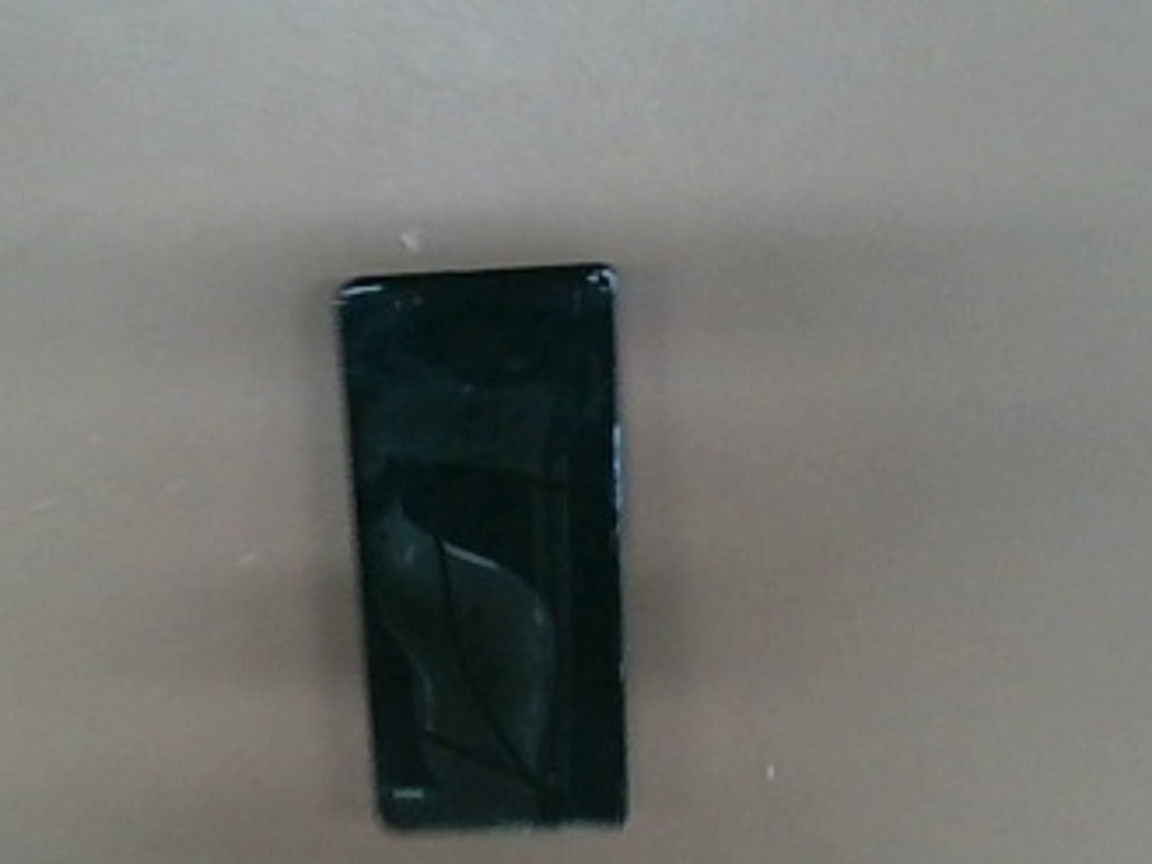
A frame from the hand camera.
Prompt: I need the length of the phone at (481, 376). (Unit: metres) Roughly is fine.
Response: Best guess, 0.16 m.

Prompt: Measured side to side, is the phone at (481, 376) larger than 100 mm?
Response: no

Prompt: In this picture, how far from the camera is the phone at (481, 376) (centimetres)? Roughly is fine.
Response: Approximately 35 cm.

